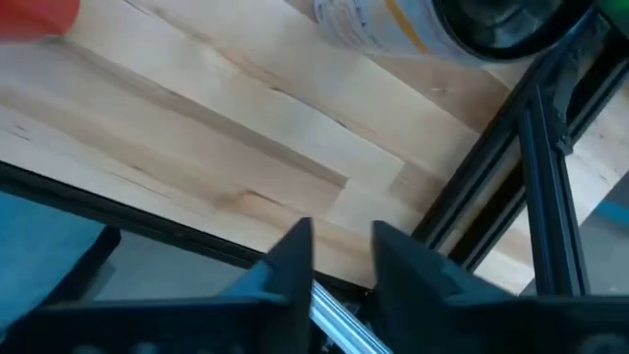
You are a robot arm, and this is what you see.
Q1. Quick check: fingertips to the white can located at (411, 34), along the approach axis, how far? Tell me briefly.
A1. Approximately 2 centimetres.

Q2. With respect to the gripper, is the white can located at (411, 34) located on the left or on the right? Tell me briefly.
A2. Easy: right.

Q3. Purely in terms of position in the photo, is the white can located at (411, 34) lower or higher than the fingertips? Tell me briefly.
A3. In the photo, the white can located at (411, 34) appears higher than the fingertips.

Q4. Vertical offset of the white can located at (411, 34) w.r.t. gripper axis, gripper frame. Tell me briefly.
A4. 6 centimetres up relative to the gripper axis.

